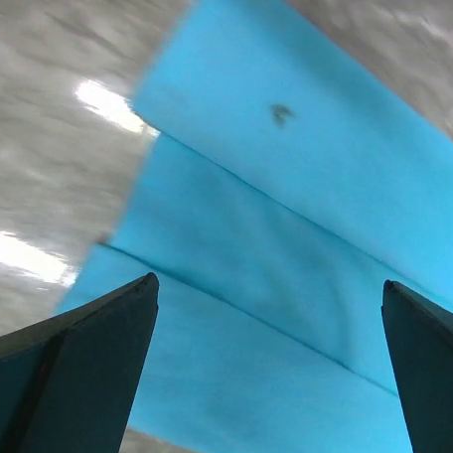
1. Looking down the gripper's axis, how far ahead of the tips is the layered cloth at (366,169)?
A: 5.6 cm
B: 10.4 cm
B
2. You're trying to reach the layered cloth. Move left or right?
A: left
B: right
B
